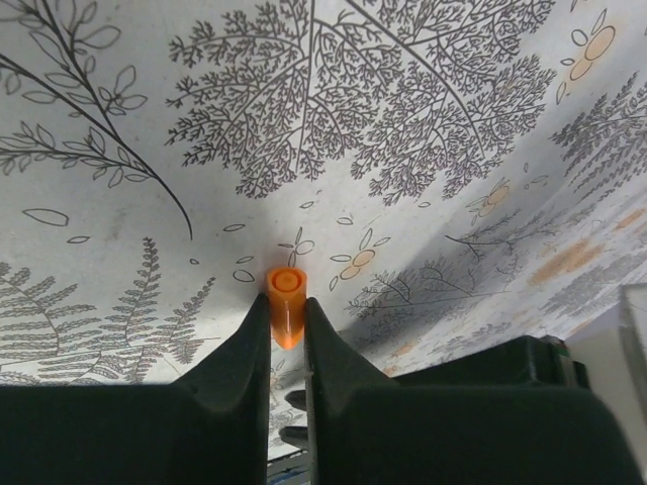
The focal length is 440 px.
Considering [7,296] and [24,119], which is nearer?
[24,119]

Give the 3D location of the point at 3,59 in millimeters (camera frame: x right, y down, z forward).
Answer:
(-47, -27, 61)

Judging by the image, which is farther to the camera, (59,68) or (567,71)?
(567,71)

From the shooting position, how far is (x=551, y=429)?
3.3 cm

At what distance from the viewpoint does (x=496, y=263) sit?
0.237m

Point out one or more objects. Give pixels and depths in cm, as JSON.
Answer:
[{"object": "stubby orange pen cap", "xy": [286, 301], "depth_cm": 13.3}]

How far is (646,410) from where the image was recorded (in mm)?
147

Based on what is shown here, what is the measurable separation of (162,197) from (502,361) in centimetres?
15.6

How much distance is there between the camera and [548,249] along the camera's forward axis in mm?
263

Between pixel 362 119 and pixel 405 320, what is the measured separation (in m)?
0.153

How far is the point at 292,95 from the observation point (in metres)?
0.091

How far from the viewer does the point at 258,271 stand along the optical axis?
0.134 m

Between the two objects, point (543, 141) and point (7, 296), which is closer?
point (7, 296)

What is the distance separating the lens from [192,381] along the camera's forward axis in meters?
0.076

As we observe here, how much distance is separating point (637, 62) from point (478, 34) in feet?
0.269

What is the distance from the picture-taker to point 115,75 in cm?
7.0

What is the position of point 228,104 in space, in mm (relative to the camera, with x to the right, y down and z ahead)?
(-19, -27, 85)

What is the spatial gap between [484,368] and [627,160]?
0.122 meters
